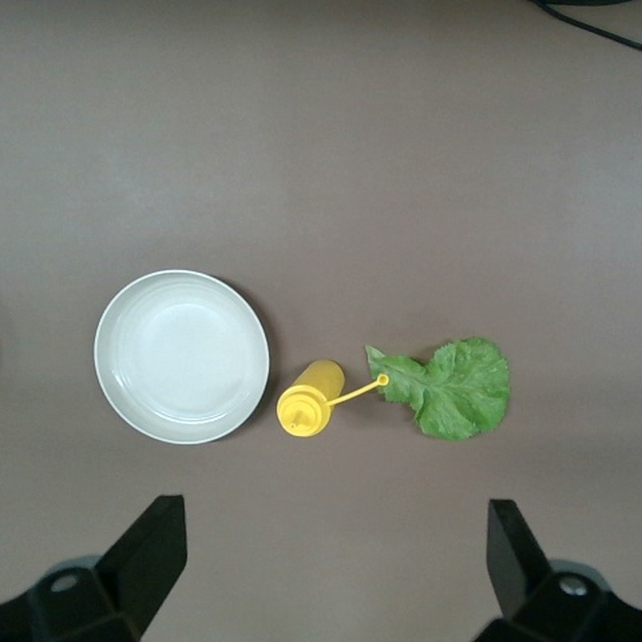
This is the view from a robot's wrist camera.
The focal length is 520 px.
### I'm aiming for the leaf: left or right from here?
right

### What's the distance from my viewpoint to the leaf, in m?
0.577

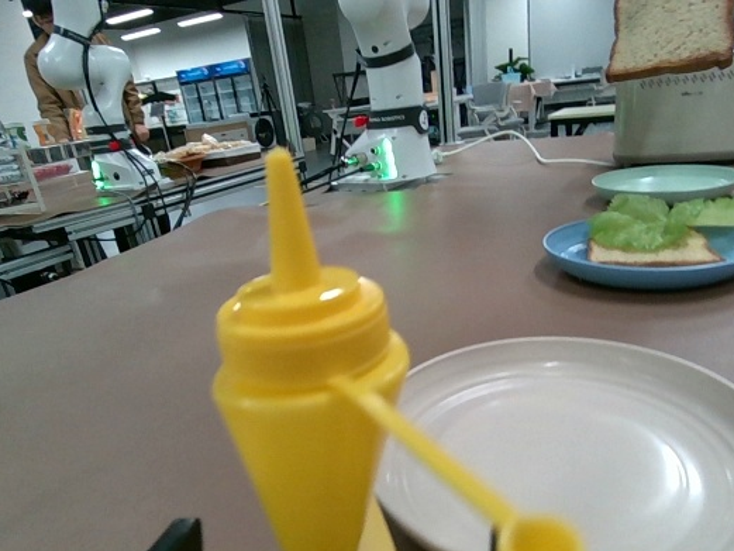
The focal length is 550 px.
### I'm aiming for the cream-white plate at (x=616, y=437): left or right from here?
right

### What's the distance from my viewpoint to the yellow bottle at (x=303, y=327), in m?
0.099

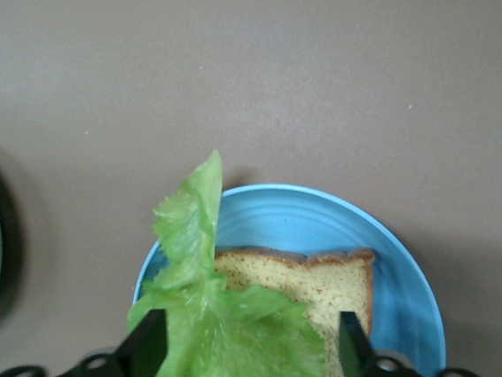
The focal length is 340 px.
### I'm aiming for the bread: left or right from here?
right

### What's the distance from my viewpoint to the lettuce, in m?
0.209

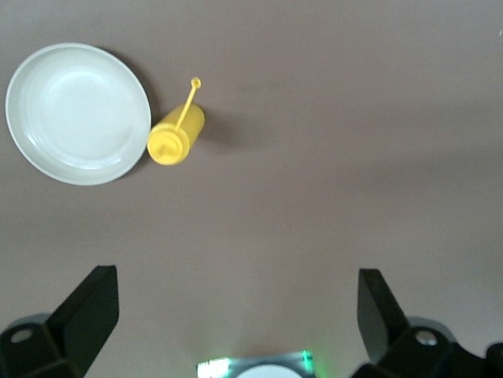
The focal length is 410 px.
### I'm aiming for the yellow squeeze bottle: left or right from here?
left

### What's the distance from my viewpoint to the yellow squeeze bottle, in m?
0.445

